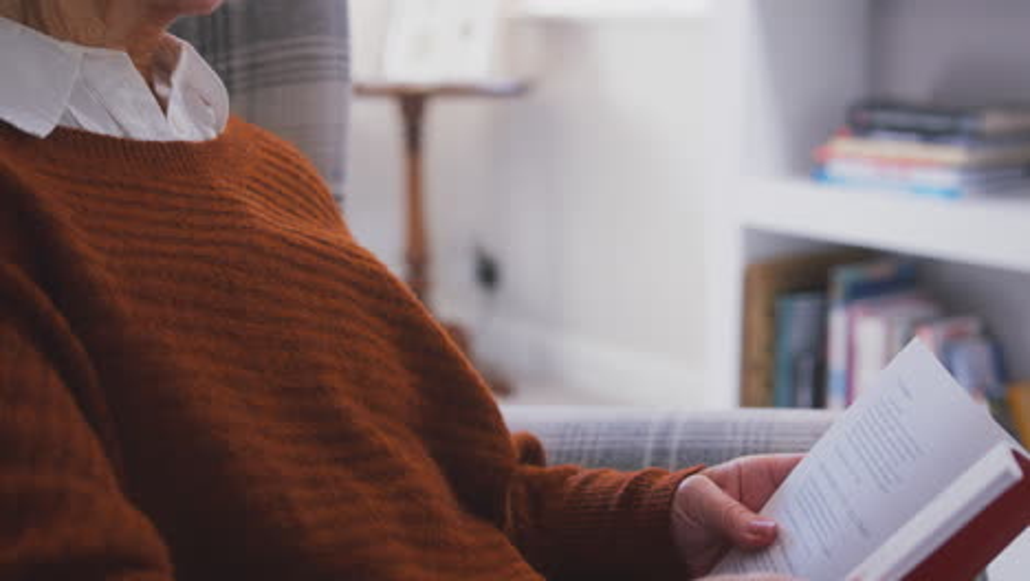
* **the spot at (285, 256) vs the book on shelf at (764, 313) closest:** The spot at (285, 256)
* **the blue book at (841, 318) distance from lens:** 9.1 feet
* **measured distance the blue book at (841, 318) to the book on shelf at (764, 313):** 0.4 feet
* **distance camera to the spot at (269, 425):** 5.6 feet
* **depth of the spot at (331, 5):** 6.7 feet
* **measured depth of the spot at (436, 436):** 6.1 feet
